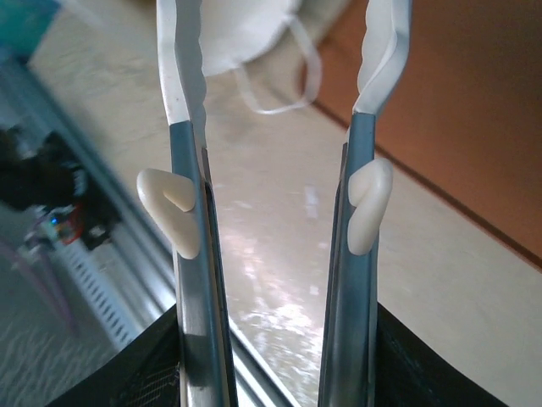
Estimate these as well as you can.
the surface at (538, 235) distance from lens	25 centimetres.
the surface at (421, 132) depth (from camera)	29 centimetres.
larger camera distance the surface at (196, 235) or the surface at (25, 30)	The surface at (25, 30).
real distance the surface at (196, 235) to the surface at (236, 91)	33 centimetres.
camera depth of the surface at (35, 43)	60 centimetres.
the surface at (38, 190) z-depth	40 centimetres.
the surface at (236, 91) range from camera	38 centimetres.
